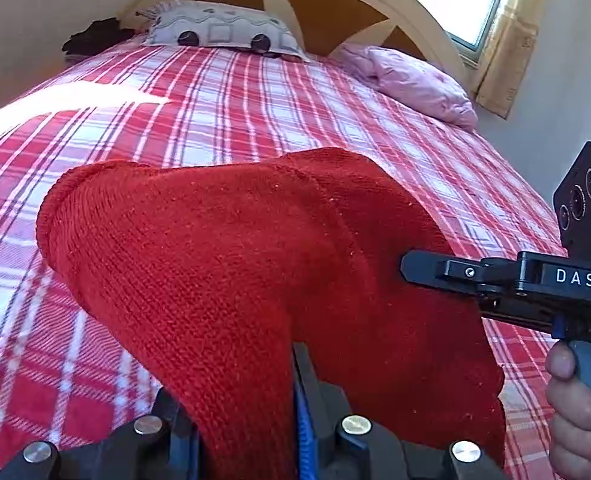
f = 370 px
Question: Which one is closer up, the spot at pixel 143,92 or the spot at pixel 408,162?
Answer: Checking the spot at pixel 143,92 against the spot at pixel 408,162, the one with less depth is the spot at pixel 143,92.

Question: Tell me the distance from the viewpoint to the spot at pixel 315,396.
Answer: The spot at pixel 315,396 lies at roughly 8.3 centimeters from the camera.

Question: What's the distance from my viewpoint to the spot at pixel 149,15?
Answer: The depth at the spot at pixel 149,15 is 116.4 centimeters.

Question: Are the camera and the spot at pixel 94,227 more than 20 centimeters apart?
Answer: No

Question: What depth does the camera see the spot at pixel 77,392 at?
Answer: The range from the camera to the spot at pixel 77,392 is 19.0 centimeters.

